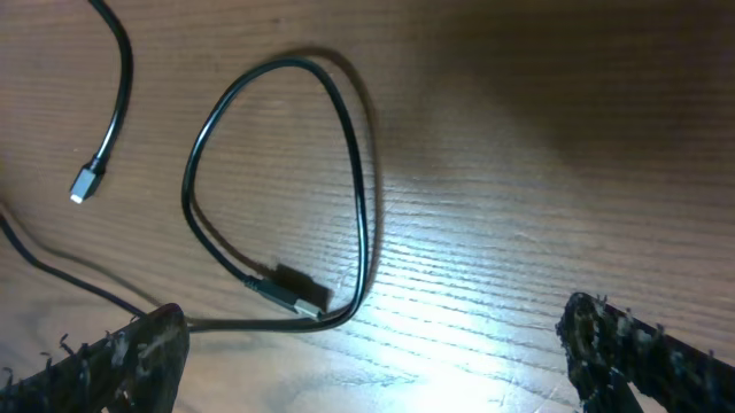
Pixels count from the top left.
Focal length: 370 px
1. Which one's nearer, point (x=62, y=343) or point (x=416, y=345)?
Point (x=416, y=345)
2. Please tell me the depth of point (x=443, y=270) as seen from the camera. Round it.
About 6 inches
3. Depth check: which is nearer the camera, point (x=688, y=310) or point (x=55, y=226)?
Point (x=688, y=310)
4. If I'm looking through this camera, how far away is point (x=487, y=132)? Round it.
About 6 inches
5. Let me know whether point (x=428, y=180) is farther from the camera than 3 inches. Reply YES or NO.
YES
